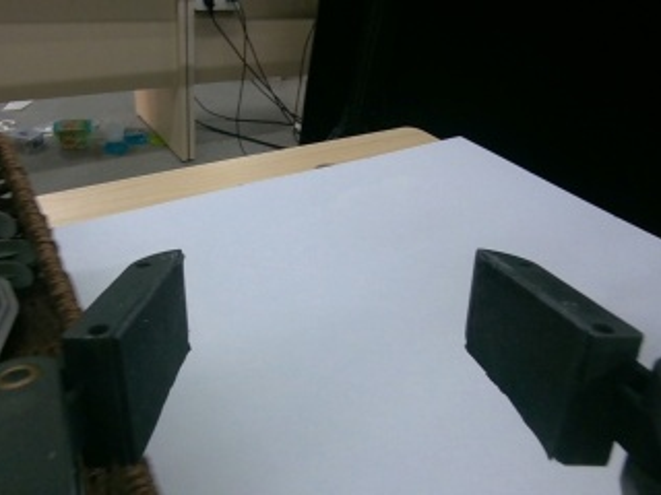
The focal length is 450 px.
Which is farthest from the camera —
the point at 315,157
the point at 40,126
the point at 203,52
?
the point at 40,126

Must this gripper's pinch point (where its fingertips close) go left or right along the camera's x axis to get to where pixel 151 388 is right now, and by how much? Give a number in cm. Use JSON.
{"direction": "left", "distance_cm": 3.2}

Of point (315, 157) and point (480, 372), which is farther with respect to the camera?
point (315, 157)

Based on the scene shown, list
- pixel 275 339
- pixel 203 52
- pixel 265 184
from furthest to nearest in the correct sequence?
pixel 203 52
pixel 265 184
pixel 275 339

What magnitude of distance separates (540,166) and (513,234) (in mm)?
660

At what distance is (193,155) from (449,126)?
109.7 centimetres

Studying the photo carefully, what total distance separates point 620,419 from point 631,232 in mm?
591

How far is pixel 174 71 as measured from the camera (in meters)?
1.675

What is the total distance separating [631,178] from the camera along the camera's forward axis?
0.937 metres

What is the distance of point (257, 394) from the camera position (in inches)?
11.84

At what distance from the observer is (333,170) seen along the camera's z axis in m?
0.579

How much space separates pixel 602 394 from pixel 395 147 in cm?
67.2

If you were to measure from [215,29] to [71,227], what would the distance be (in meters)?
1.474

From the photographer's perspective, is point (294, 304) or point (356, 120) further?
point (356, 120)

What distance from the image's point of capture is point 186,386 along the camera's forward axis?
0.295m

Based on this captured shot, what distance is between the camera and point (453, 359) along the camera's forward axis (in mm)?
359

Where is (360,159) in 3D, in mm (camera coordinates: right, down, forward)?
(43, -129, 666)

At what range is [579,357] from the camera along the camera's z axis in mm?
73

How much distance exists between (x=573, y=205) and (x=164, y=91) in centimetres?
170.2

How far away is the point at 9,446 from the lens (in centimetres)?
4.9

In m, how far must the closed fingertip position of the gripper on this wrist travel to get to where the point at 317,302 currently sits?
0.272

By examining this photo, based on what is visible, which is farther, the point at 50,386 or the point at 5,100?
the point at 5,100

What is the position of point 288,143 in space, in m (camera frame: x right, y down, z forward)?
(-0.202, -0.491, 2.100)

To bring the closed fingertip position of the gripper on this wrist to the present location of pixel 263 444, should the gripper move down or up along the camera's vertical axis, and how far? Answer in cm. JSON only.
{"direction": "down", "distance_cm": 11.5}

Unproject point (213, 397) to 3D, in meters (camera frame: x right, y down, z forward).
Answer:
(-0.078, 0.100, 0.292)

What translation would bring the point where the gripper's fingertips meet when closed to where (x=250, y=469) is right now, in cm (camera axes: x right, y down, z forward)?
(-4.7, 12.4, 14.7)

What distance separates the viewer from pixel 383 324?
0.377m
